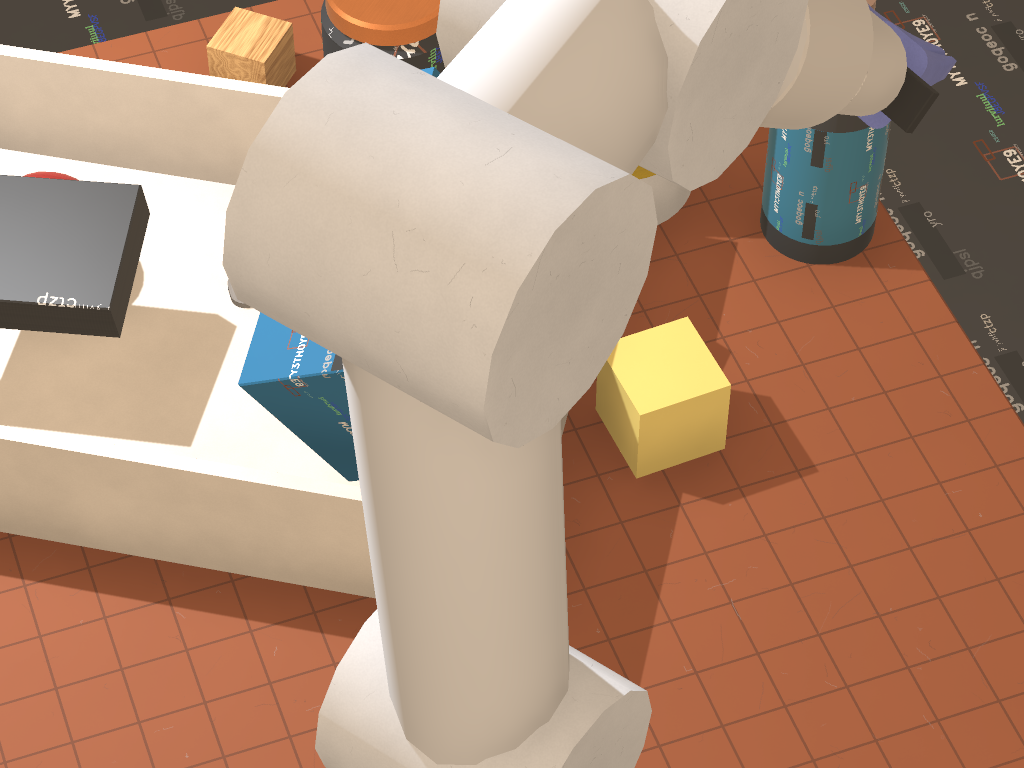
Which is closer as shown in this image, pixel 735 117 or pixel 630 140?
pixel 630 140

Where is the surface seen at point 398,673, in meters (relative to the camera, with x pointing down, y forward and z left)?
(0.105, 0.950, 0.041)

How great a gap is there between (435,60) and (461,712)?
54.5 cm

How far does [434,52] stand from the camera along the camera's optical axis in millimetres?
1402

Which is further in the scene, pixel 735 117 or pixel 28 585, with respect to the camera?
pixel 28 585

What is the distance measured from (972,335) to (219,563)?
1.454 meters

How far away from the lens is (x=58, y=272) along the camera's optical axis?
4.223 ft

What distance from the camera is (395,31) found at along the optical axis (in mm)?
1383

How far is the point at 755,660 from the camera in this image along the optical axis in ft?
4.066

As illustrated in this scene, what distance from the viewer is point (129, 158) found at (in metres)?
1.442

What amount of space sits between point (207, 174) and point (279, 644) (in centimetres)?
31.2

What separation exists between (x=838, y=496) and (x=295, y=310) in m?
0.574

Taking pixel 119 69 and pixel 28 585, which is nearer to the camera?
pixel 28 585

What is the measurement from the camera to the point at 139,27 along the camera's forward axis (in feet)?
9.454

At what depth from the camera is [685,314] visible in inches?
54.43

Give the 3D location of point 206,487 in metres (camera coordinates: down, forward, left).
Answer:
(0.048, 1.224, 0.142)

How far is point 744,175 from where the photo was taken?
1450 millimetres
